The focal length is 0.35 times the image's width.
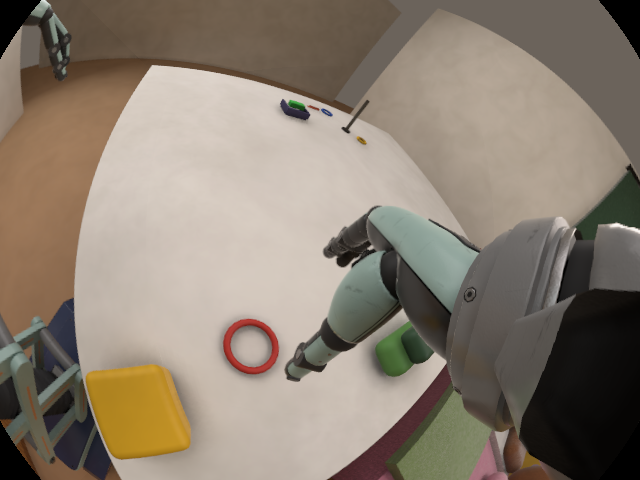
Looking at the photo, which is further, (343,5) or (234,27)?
(343,5)

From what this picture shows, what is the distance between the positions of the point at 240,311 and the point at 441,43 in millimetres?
3200

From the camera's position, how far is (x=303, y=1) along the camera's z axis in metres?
2.178

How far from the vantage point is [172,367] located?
0.227 meters

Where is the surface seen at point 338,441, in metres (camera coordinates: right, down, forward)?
(0.032, 0.349, 0.271)

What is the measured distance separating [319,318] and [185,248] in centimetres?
27.9

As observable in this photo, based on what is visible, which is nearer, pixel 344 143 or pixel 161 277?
pixel 161 277

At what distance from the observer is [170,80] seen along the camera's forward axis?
0.595 metres

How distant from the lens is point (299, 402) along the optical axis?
29.1 centimetres

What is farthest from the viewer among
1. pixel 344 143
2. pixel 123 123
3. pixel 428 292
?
pixel 344 143

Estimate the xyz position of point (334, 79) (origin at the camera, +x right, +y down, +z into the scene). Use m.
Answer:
(0.317, -3.513, 3.963)

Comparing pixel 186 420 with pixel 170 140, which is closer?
pixel 186 420

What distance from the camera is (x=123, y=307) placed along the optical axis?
22.7 cm

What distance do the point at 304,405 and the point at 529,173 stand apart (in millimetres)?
2312

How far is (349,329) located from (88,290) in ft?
1.259

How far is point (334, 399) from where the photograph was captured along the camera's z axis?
32.1 centimetres

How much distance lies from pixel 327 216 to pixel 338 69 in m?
4.789

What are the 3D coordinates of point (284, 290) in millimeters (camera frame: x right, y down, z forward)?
(-66, 94, 403)

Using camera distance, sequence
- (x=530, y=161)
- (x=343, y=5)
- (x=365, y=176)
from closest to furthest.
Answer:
(x=365, y=176) < (x=530, y=161) < (x=343, y=5)

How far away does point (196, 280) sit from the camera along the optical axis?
32.2 centimetres

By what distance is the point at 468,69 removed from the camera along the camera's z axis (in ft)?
4.898

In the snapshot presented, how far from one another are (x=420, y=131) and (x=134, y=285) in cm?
267.8

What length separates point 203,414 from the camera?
21.0cm
